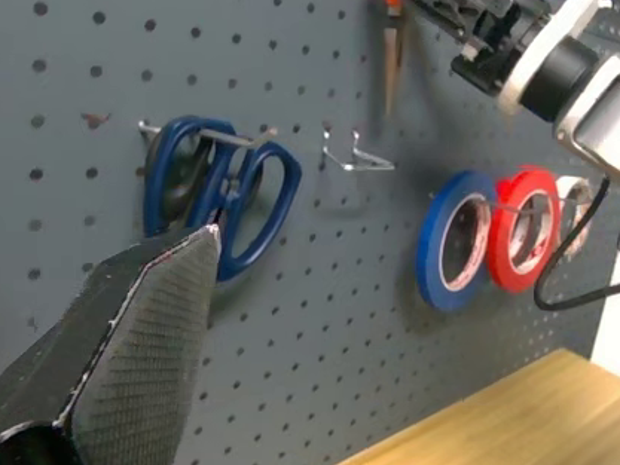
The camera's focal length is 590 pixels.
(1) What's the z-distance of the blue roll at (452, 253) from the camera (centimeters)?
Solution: About 49.0 cm.
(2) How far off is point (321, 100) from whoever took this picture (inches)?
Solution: About 14.7 in.
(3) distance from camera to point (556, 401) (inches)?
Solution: About 23.7 in.
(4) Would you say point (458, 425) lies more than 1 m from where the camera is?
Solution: No.
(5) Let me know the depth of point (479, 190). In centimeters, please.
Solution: About 46.1 cm.
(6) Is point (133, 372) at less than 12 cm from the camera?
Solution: Yes.
